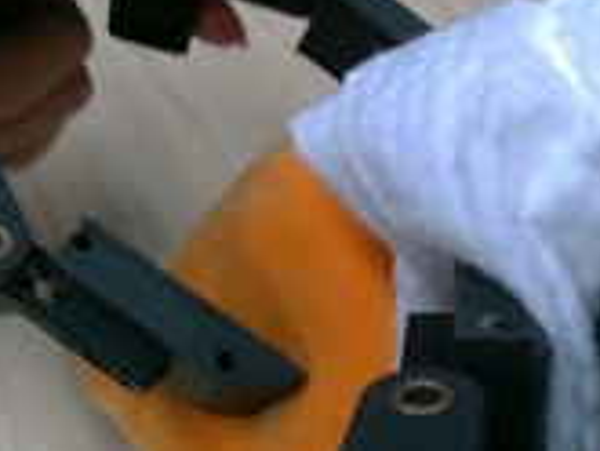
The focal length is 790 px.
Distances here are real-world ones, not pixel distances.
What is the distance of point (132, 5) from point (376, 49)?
57 millimetres

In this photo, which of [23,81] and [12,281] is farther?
[23,81]

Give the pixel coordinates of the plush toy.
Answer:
[245, 267]

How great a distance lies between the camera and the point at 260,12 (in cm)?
33.3

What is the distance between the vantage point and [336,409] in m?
0.11

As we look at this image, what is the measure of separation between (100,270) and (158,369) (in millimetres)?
27

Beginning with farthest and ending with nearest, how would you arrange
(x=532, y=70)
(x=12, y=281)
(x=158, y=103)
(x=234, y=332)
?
(x=158, y=103) > (x=12, y=281) > (x=234, y=332) > (x=532, y=70)

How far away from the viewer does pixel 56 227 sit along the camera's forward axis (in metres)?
0.26

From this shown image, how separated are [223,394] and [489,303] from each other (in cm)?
4.3

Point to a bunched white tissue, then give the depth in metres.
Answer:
(554, 118), 0.082 metres

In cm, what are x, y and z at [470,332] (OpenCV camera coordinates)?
(1.6, 1.0, 7.3)

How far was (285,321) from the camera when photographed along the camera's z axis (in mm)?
120

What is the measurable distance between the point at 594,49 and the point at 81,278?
0.286 feet

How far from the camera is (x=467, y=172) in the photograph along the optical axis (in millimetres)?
83

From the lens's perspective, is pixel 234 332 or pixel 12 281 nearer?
pixel 234 332

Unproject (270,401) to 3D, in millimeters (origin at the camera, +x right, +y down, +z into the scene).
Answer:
(-4, 25, 115)

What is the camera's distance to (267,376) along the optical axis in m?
0.11

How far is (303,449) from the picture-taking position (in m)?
0.11

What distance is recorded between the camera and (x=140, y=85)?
306 mm
